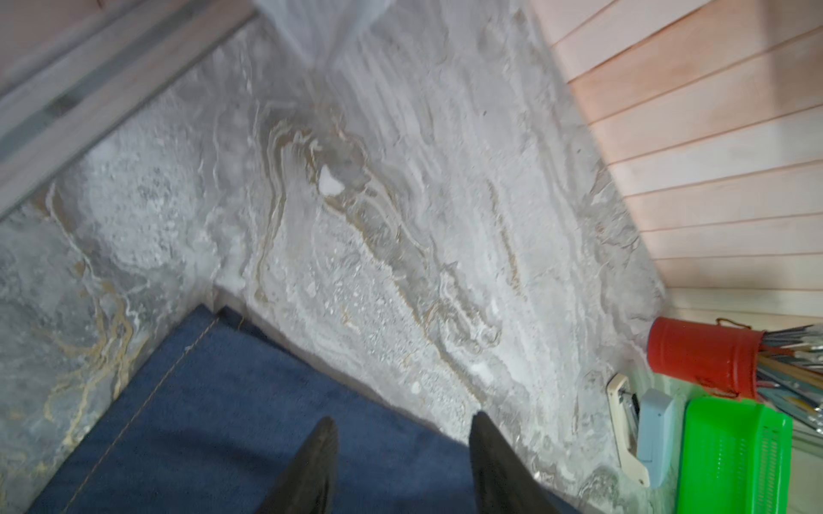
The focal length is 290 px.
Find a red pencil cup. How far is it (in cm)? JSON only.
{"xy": [704, 354], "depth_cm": 41.4}
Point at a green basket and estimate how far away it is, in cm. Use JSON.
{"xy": [735, 463], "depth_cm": 47.3}
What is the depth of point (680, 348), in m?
0.44
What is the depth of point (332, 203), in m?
0.22
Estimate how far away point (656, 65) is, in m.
0.32
